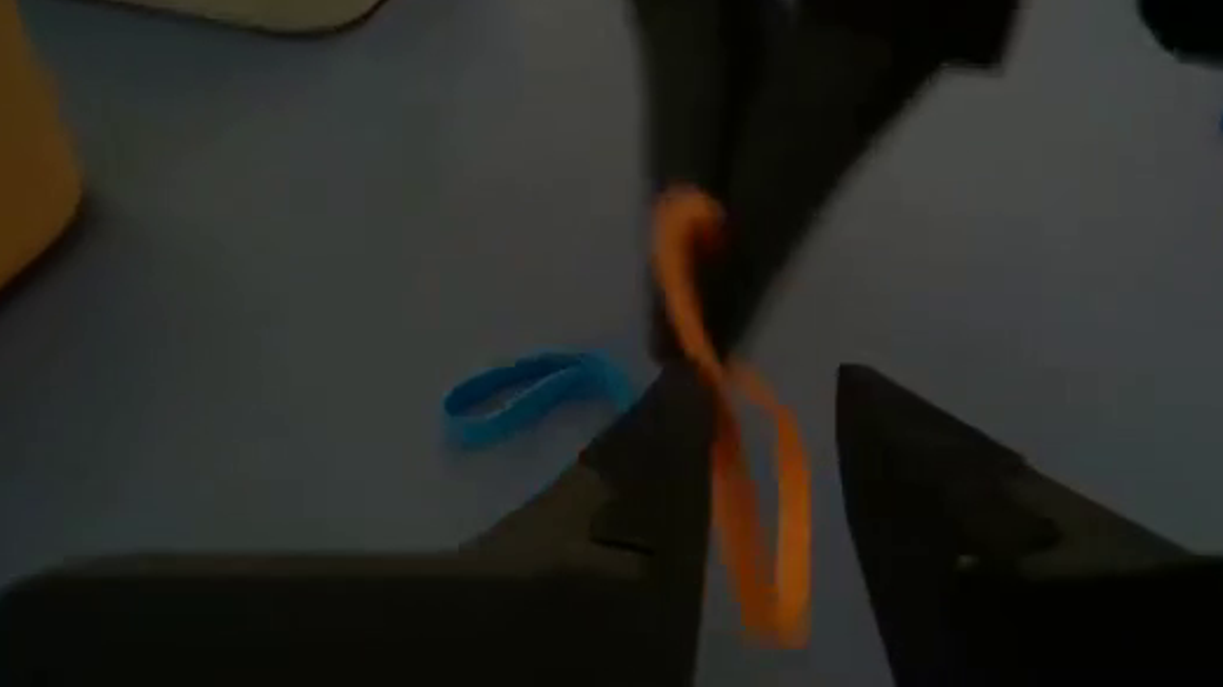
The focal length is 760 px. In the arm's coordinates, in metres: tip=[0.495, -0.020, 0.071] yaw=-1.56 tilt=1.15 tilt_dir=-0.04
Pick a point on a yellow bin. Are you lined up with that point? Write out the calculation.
Yellow bin: at (15, 179)
Where the gripper would land, going straight down: (725, 587)
Error right in the picture ≈ -0.168 m
Error up in the picture ≈ 0.073 m
Picture right, in the arm's axes = (cos(yaw), sin(yaw)) = (cos(-1.56), sin(-1.56)) = (0.011, -1.000)
Picture up, in the arm's axes = (-sin(yaw), cos(yaw)) = (1.000, 0.011)
Move = error right × picture right + error up × picture up = -0.168 × (0.011, -1.000) + 0.073 × (1.000, 0.011) = (0.071, 0.169) m
Goal = tip + move = (0.495, -0.020) + (0.071, 0.169) = (0.566, 0.149) m
Length of the move = √(0.071² + 0.169²) = 0.183 m
Lined up (within 0.02 m)? 0.183 ≥ 0.02, so no
